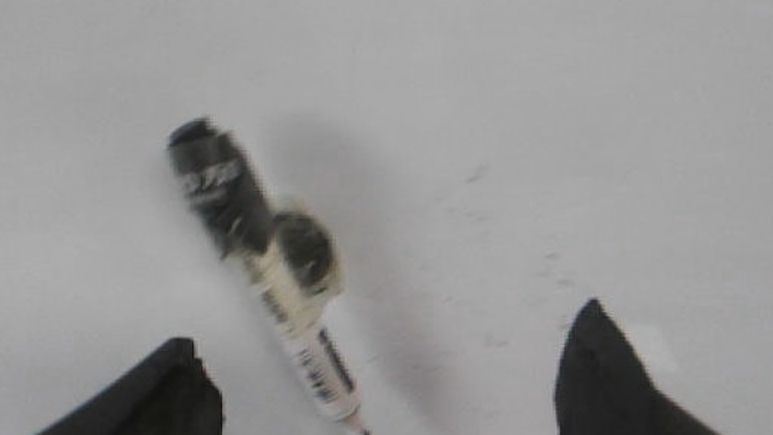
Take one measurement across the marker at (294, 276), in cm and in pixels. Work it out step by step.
Real size ≈ 3.2 cm
Opposite edges: (260, 299), (334, 250)
Apparent size = sqrt((334 - 260)^2 + (299 - 250)^2) = 89 px
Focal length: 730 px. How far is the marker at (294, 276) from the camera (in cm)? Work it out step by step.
Depth = focal length * real size / apparent size = 730 * 3.2 / 89 = 26.2 cm
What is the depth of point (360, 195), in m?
0.253
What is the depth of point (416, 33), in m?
0.225
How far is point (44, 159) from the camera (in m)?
0.259
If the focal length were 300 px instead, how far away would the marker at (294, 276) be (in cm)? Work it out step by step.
Depth = focal length * real size / apparent size = 300 * 3.2 / 89 = 10.8 cm
